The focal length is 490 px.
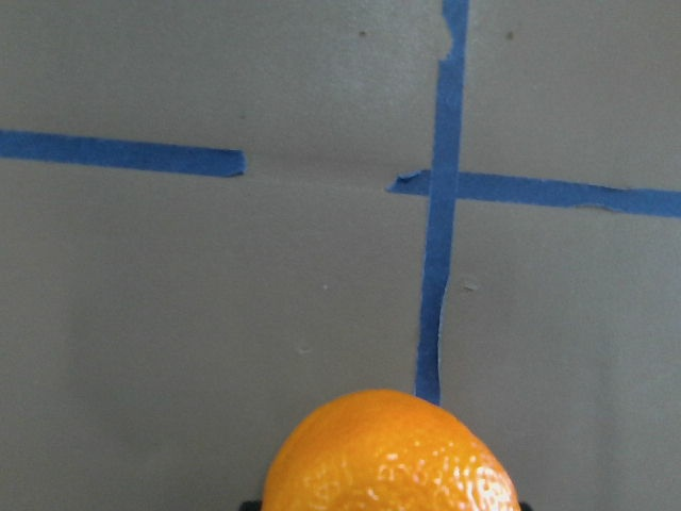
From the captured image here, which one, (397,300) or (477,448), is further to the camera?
(397,300)

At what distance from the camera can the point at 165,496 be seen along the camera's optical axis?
6.75 inches

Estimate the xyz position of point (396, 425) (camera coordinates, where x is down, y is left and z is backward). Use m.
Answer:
(0.047, -0.015, -0.136)

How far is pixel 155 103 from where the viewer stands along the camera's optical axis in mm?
176

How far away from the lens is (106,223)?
0.17 meters

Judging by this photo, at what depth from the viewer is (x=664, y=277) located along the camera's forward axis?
0.607 feet

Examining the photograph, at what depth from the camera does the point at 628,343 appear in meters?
0.18

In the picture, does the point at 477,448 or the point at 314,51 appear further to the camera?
the point at 314,51

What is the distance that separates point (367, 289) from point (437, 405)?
49 mm

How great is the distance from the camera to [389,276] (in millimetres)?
179

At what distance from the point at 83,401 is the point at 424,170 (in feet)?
0.48

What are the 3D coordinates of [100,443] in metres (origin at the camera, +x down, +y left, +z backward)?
(0.066, 0.084, -0.171)

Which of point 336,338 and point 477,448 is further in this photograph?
point 336,338

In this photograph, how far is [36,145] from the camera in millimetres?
173

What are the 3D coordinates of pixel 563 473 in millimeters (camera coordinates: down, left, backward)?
(80, -81, -180)

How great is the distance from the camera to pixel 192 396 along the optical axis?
0.568 feet

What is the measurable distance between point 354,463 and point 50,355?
0.12m

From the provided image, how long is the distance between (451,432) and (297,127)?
114 millimetres

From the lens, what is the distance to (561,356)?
0.596ft

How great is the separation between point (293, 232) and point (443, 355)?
70 millimetres

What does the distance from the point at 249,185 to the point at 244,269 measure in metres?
0.03
